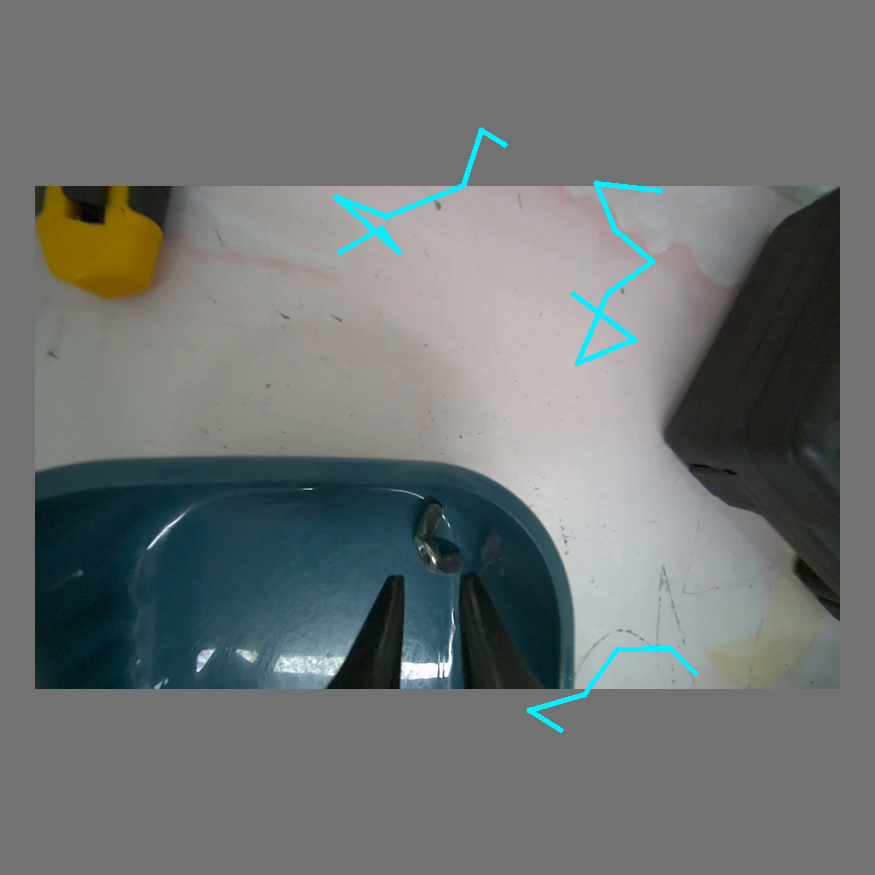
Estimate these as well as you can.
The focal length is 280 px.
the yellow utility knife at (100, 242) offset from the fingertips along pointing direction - 0.054 meters
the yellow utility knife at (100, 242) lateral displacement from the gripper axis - Left by 0.117 meters
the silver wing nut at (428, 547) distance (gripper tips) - 0.035 meters
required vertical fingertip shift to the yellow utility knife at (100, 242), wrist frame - Up by 0.099 meters
